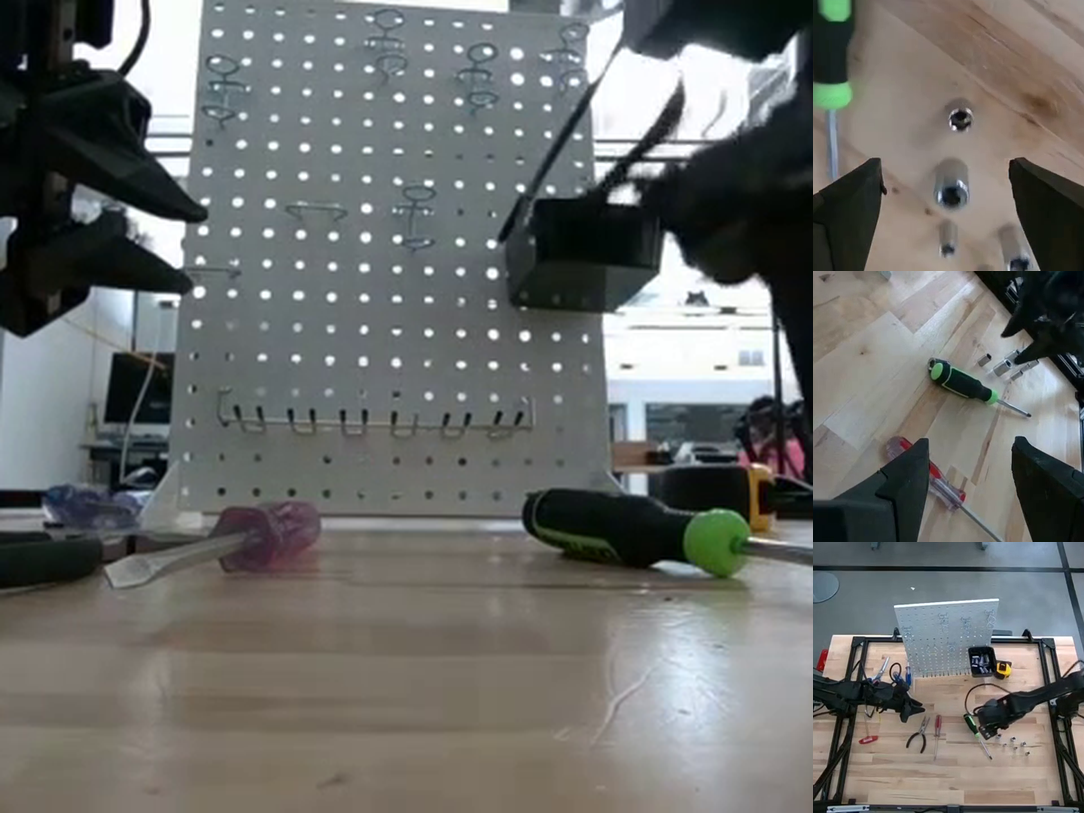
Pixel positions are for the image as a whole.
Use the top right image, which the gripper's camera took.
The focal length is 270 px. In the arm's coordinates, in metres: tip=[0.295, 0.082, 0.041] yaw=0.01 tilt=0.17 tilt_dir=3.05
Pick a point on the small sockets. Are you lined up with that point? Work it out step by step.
Small sockets: pixel (952, 183)
Where the gripper would land: (955, 126)
Offset right in the image ≈ 0.000 m
Offset up in the image ≈ -0.027 m
Image right, in the arm's axes = (cos(yaw), sin(yaw)) = (cos(0.01), sin(0.01)) = (1.000, 0.010)
Image up, in the arm's axes = (-sin(yaw), cos(yaw)) = (-0.010, 1.000)
Move = offset right * image right + offset up * image up = 0.000 * (1.000, 0.010) + (-0.027) * (-0.010, 1.000) = (0.000, -0.027) m
Target = tip + move = (0.295, 0.082) + (0.000, -0.027) = (0.295, 0.055) m
Distance to move = sqrt(0.000^2 + (-0.027)^2) = 0.027 m
Lined up (within 0.02 m)? 0.027 >= 0.02, so no
